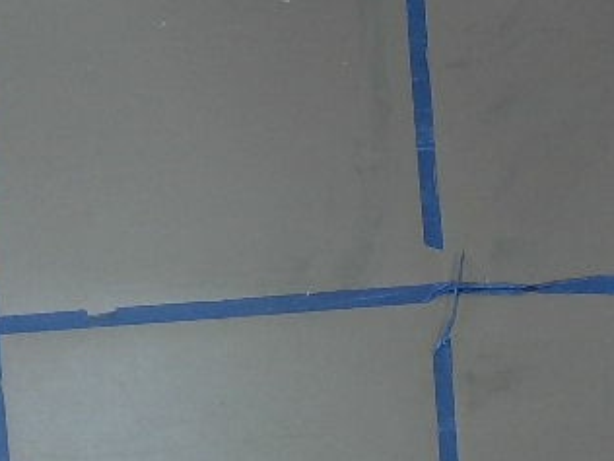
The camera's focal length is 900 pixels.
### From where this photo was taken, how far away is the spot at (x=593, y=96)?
0.472 metres.

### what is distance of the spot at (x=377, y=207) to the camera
0.487 metres.

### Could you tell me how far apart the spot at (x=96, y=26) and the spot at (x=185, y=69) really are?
0.053 metres.

